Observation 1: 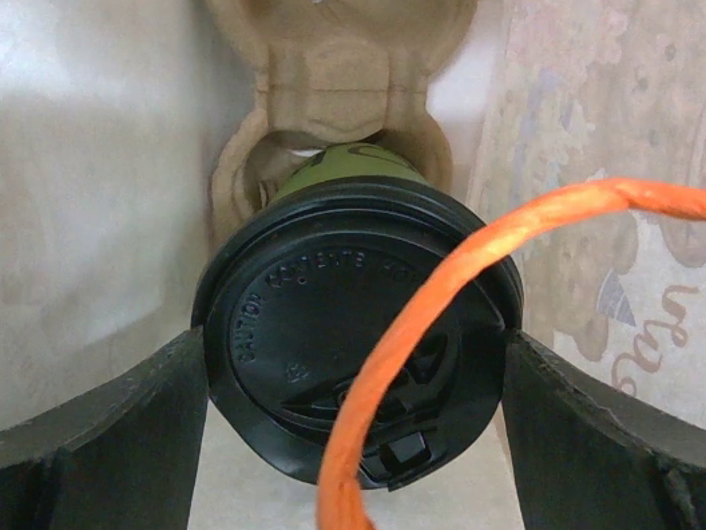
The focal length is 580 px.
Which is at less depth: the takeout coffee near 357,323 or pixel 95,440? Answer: pixel 95,440
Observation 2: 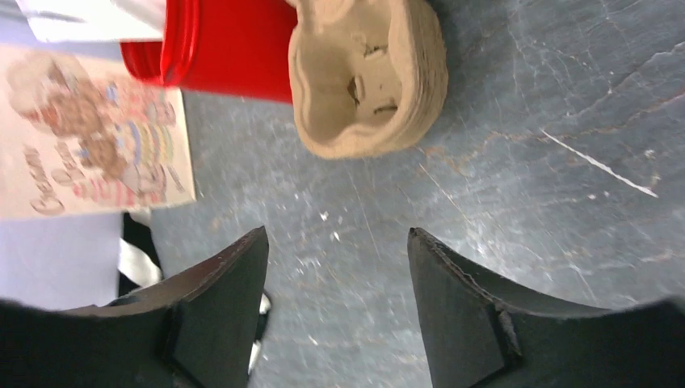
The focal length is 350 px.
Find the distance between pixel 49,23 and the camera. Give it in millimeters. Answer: about 272 millimeters
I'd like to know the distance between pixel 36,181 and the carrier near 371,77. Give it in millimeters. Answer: about 420 millimeters
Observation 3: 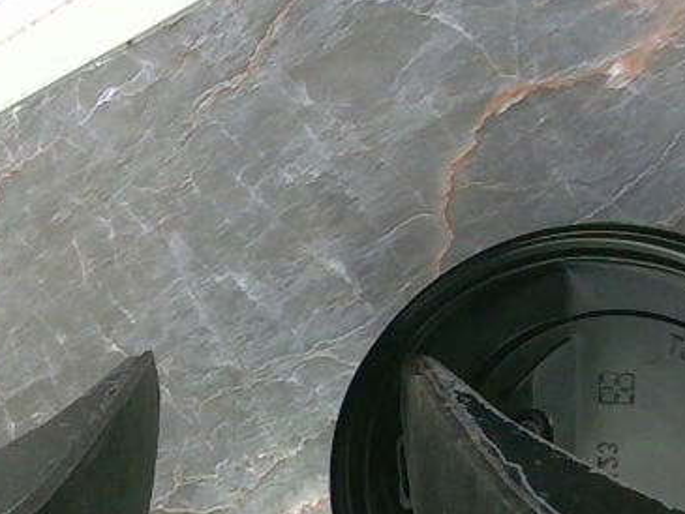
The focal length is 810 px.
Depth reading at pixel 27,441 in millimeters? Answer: about 97 millimeters
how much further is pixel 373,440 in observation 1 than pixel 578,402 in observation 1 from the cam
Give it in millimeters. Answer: about 49 millimeters
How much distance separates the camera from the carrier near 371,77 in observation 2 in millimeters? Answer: about 262 millimeters
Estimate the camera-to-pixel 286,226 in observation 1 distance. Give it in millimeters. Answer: about 134 millimeters
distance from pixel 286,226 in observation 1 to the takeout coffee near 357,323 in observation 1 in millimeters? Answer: about 28 millimeters
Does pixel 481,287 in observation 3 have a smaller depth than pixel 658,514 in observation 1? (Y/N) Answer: N
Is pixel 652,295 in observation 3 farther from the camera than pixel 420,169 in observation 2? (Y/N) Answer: N
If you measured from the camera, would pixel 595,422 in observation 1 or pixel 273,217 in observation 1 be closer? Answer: pixel 595,422 in observation 1
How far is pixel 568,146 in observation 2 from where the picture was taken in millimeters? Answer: about 212 millimeters
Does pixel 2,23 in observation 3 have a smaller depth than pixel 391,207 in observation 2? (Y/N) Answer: Y
